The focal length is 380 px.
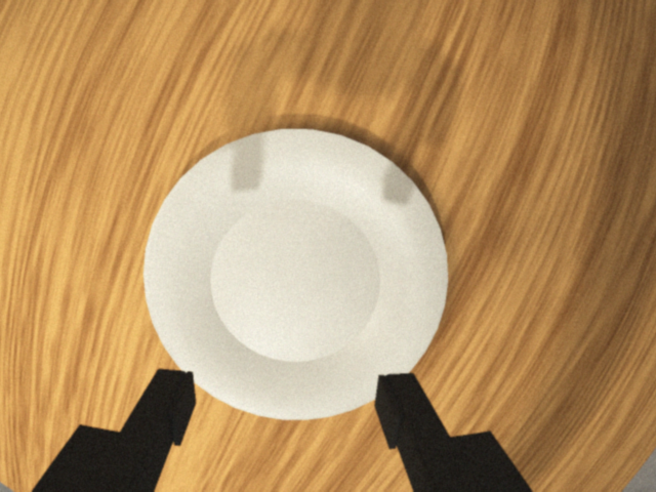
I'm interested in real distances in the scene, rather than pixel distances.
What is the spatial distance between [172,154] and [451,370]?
0.747 feet

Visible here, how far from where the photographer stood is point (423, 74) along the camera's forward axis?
203mm

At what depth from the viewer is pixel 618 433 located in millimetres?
282

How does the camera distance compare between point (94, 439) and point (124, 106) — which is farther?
point (124, 106)

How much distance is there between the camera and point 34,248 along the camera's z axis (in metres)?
0.207

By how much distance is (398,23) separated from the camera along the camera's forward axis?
0.642 ft

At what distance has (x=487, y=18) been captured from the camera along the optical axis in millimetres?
197

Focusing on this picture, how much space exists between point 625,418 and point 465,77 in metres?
0.362

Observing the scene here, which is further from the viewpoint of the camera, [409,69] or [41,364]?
[41,364]

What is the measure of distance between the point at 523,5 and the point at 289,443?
0.345 metres

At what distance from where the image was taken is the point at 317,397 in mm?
228

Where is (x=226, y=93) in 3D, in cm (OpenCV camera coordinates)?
(-5.7, -8.7, 19.8)

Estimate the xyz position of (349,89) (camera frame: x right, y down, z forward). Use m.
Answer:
(0.013, -0.088, 0.203)

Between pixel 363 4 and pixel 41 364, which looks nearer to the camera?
pixel 363 4

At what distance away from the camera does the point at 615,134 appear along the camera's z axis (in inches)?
8.57

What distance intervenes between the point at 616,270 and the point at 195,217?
12.02 inches

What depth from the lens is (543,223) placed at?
22.7cm
